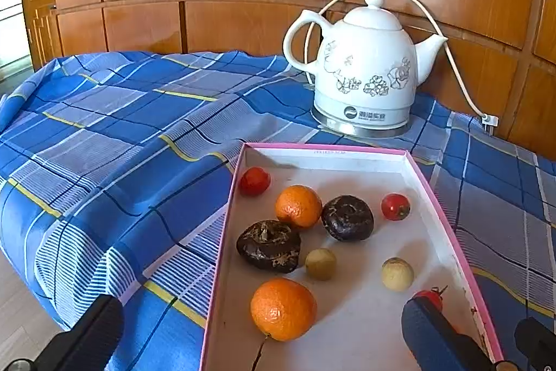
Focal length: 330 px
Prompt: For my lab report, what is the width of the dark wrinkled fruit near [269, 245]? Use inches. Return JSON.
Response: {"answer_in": 1.9}

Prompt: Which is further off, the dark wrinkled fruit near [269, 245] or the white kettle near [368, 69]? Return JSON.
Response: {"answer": "white kettle"}

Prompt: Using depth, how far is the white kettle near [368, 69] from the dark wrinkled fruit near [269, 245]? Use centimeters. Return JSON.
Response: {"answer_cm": 27.6}

